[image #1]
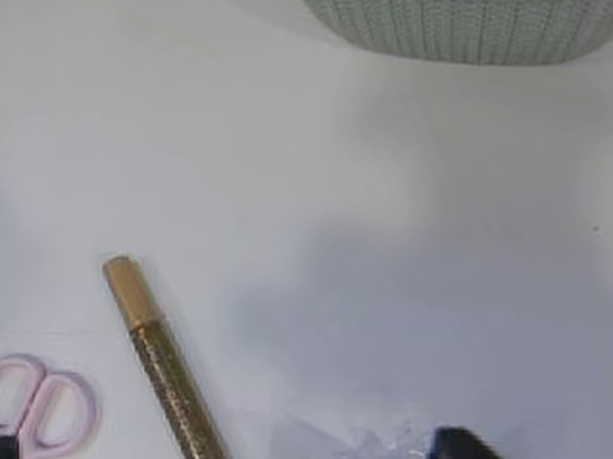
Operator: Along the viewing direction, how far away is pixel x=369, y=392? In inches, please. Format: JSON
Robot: {"answer_in": 14.3}
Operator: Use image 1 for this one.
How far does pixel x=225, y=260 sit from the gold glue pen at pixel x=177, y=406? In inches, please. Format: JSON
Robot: {"answer_in": 2.5}
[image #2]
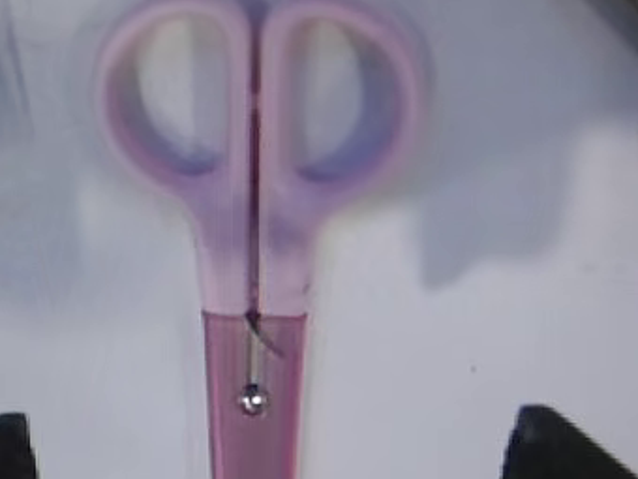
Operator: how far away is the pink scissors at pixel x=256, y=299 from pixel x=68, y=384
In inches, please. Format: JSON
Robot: {"answer_in": 1.7}
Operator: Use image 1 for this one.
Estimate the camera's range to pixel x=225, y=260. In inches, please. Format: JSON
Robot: {"answer_in": 15.3}
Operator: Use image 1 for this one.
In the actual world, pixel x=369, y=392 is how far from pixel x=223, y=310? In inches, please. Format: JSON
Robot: {"answer_in": 2.7}
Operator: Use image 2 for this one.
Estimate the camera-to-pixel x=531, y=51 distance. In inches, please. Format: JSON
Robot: {"answer_in": 5.8}
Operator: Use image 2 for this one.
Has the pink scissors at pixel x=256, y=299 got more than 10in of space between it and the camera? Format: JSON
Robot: {"answer": false}
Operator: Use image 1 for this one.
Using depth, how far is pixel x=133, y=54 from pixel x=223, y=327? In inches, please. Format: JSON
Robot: {"answer_in": 5.3}
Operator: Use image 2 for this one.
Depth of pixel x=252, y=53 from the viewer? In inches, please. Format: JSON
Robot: {"answer_in": 5.8}
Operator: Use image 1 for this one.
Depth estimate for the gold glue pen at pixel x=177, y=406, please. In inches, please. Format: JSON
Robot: {"answer_in": 14.2}
